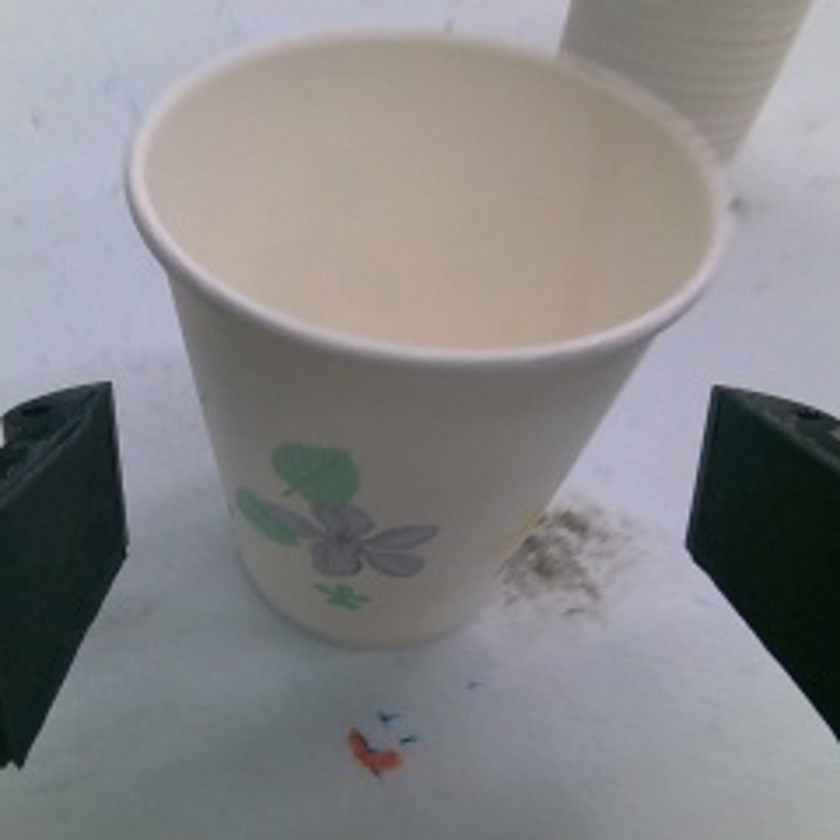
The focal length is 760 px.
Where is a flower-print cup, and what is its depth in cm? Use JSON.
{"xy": [428, 204], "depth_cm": 13.1}
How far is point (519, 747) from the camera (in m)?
0.127
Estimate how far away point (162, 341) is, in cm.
18.8
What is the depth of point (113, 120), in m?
0.262
